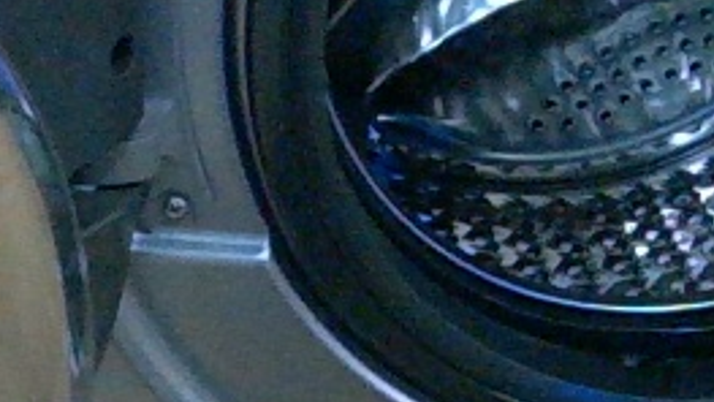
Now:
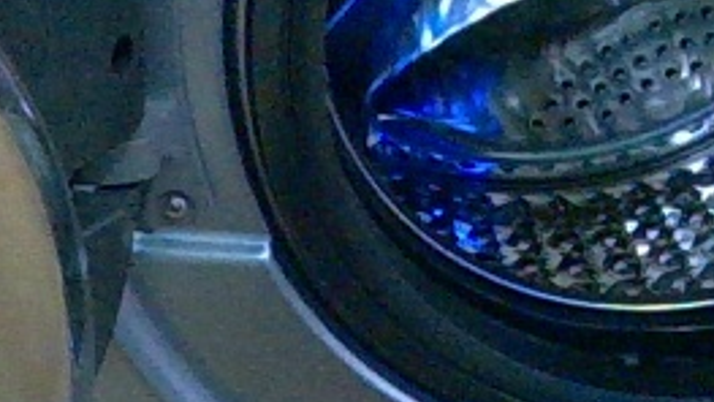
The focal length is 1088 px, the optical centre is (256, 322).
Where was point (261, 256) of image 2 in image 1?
[261, 256]
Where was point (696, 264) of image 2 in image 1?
[695, 265]
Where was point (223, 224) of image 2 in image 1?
[223, 224]
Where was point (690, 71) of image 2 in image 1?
[690, 73]
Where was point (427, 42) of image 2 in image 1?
[426, 42]
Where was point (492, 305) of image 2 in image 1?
[491, 306]
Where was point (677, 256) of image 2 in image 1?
[675, 257]
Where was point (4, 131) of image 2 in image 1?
[3, 130]
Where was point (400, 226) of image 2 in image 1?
[400, 227]
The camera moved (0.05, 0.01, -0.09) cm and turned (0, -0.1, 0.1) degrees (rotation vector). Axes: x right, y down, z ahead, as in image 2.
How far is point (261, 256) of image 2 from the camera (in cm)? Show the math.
In image 1: (261, 256)
Lens distortion: small
With the camera's turn undone = (261, 256) rotated by (0, 0.1, -0.1) degrees = (263, 256)
Disparity in x = 263 - 261 = 2 px, too small to triangulate
Estimated depth ≈ 42.7 cm
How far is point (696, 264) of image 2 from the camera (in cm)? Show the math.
In image 1: (695, 265)
Lens distortion: small
With the camera's turn undone = (695, 265) rotated by (0, 0.1, -0.1) degrees = (697, 264)
Disparity in x = 697 - 696 = 1 px, too small to triangulate
Estimated depth ≈ 59.4 cm
